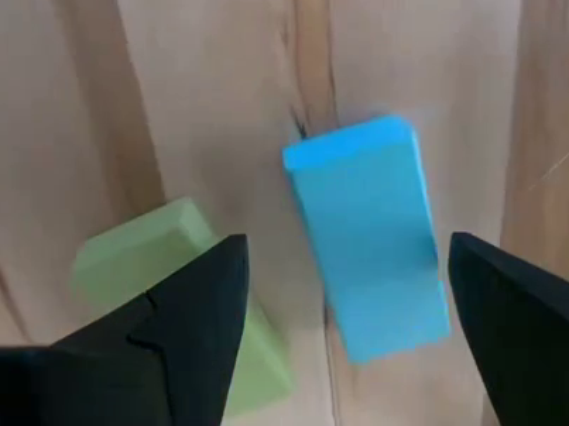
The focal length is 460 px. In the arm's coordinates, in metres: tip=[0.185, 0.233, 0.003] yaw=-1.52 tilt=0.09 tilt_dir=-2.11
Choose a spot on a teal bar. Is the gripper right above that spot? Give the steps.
Teal bar: pixel (372, 237)
Going straight down, the gripper lands at: (354, 244)
Gap right in the image ≈ 0.004 m
Gap up in the image ≈ 0.001 m
Image right, in the arm's axes = (cos(yaw), sin(yaw)) = (cos(-1.52), sin(-1.52)) = (0.051, -0.999)
Image up, in the arm's axes = (-sin(yaw), cos(yaw)) = (0.999, 0.051)
Move = gap right · image right + gap up · image up = 0.004 · (0.051, -0.999) + 0.001 · (0.999, 0.051) = (0.001, -0.004) m
Target = tip + move = (0.185, 0.233) + (0.001, -0.004) = (0.186, 0.229) m
Distance to move = √(0.001² + (-0.004)²) = 0.004 m
Lined up (within 0.02 m)? 0.004 < 0.02, so yes
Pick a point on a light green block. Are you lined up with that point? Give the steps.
Light green block: pixel (150, 256)
Going straight down, the gripper lands at: (354, 244)
Gap right in the image ≈ -0.049 m
Gap up in the image ≈ -0.001 m
Image right, in the arm's axes = (cos(yaw), sin(yaw)) = (cos(-1.52), sin(-1.52)) = (0.051, -0.999)
Image up, in the arm's axes = (-sin(yaw), cos(yaw)) = (0.999, 0.051)
Move = gap right · image right + gap up · image up = -0.049 · (0.051, -0.999) + (-0.001) · (0.999, 0.051) = (-0.003, 0.049) m
Target = tip + move = (0.185, 0.233) + (-0.003, 0.049) = (0.182, 0.282) m
Distance to move = √((-0.003)² + 0.049²) = 0.049 m
Lined up (within 0.02 m)? 0.049 ≥ 0.02, so no
